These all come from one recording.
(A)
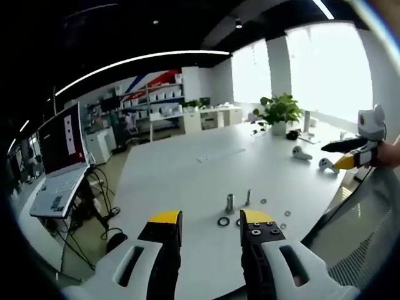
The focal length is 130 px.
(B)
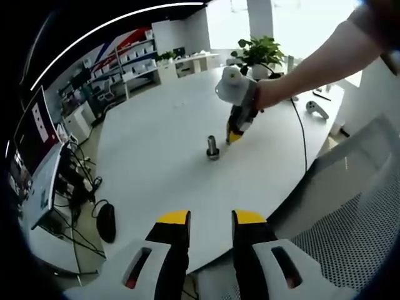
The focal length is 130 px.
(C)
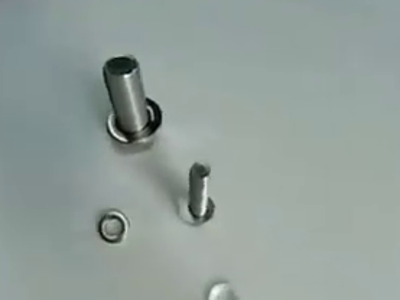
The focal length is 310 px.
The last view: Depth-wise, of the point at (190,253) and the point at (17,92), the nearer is the point at (190,253).
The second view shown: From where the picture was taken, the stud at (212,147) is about 332 millimetres away.
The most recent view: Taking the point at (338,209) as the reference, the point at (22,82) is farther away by 44 millimetres.
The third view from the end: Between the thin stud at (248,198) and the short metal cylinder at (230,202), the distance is 69 millimetres.
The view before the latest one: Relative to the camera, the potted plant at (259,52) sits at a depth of 699 millimetres.
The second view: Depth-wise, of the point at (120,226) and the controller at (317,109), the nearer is the point at (120,226).
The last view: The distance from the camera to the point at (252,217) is 180 millimetres.
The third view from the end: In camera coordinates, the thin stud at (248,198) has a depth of 377 millimetres.
